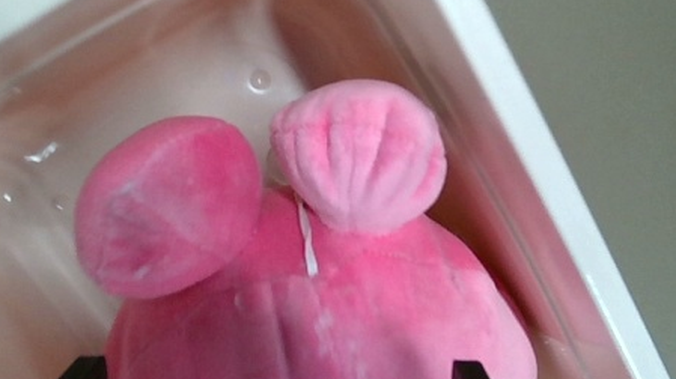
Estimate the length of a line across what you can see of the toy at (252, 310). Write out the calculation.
Real size ≈ 12.8 cm
Opposite edges: (117, 321), (497, 292)
Size in the image = √((497 − 117)² + (321 − 292)²) = 381 px
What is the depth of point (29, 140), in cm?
27.1
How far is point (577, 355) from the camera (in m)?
0.225
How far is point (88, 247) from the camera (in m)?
0.177
